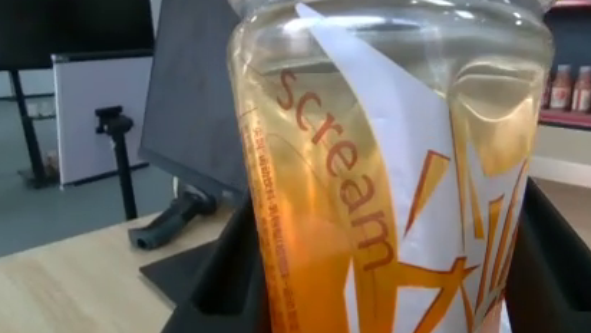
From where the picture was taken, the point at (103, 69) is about 98.0 centimetres away.
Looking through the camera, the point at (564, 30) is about 160.8 centimetres away.
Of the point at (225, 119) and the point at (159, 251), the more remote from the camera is the point at (159, 251).
